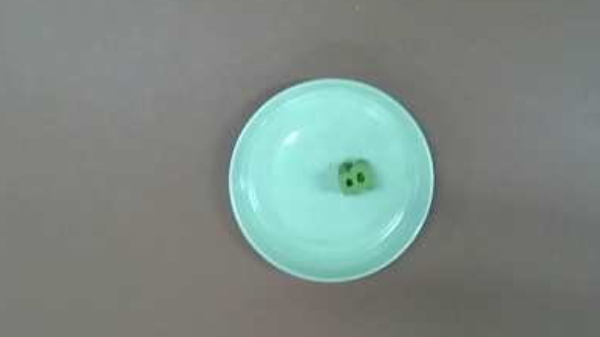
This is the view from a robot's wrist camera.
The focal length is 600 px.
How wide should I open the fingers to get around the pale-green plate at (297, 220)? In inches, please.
7.9 in
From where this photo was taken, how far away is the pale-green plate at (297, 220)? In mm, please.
618 mm
